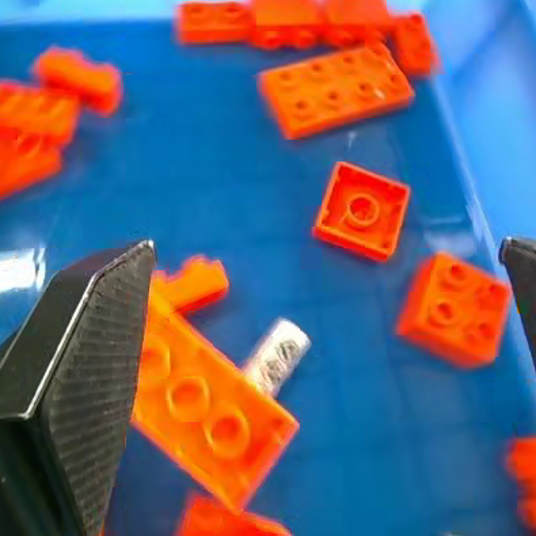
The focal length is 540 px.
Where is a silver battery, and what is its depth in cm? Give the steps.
Pixel: (281, 348)
Edge pixels: (257, 343), (293, 368)
Size in the image = sqrt((293 - 257)^2 + (368 - 343)^2) = 44 px
Real size: about 1.4 cm
Depth = focal length * real size / size in the image = 540 * 1.4 / 44 = 17.2 cm
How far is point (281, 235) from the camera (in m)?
0.194
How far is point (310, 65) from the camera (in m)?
0.216
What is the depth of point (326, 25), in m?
0.222
